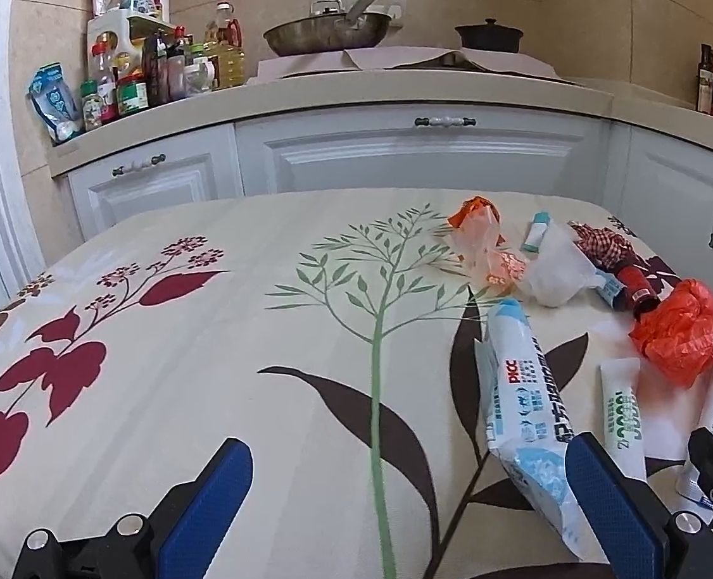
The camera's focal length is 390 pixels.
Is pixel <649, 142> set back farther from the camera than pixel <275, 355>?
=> yes
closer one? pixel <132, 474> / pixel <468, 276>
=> Pixel <132, 474> is closer.
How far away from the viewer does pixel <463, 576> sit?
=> Roughly 100 millimeters from the viewpoint.
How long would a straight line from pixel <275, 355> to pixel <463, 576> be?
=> Best guess: 155 millimeters.
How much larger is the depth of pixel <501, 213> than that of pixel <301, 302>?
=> The gap is 143 millimeters.
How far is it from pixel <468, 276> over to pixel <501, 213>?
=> Roughly 171 millimeters in a straight line.
